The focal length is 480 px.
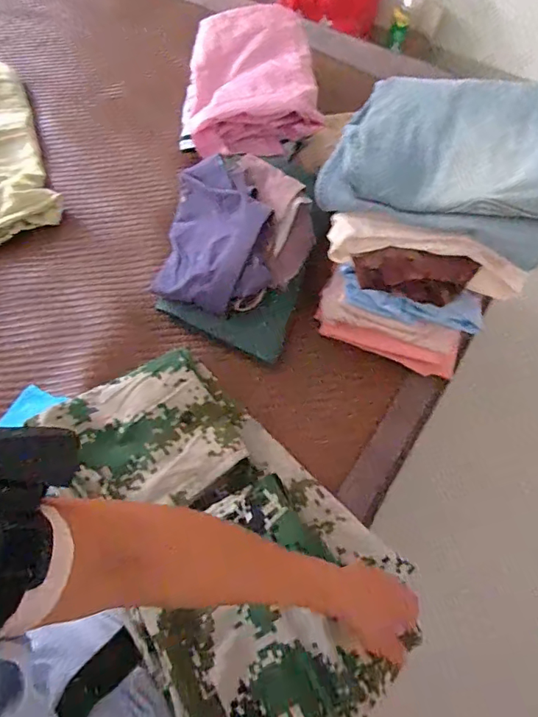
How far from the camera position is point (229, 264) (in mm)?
604

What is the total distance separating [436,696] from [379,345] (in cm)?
90.9

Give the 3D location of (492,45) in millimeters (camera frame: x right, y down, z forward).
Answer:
(839, -1183, 1742)

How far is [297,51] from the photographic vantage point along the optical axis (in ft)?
2.516

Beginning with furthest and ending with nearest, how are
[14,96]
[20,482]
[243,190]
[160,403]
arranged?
[14,96] → [243,190] → [160,403] → [20,482]

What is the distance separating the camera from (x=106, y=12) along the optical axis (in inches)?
41.31

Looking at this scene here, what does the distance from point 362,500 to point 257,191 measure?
0.410 metres

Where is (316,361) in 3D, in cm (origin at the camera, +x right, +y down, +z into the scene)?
(6.3, 0.0, 64.9)

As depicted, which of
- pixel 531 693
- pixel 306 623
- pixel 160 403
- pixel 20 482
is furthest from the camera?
pixel 531 693

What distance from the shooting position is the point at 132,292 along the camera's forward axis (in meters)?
0.700

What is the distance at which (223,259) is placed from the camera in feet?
1.994

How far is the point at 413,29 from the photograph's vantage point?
5.780 ft

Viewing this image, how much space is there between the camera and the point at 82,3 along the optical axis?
103.6 centimetres

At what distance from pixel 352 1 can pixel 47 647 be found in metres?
1.987

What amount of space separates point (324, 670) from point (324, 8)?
1945mm

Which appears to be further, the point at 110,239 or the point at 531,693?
the point at 531,693

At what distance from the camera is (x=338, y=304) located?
0.624m

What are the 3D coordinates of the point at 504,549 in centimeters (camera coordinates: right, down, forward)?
(57.8, 46.1, 125.5)

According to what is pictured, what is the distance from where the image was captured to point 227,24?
738 mm

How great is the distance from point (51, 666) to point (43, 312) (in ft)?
1.495

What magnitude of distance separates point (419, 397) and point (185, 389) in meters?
0.296

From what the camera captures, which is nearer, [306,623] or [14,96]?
[306,623]

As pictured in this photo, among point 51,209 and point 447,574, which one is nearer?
point 51,209
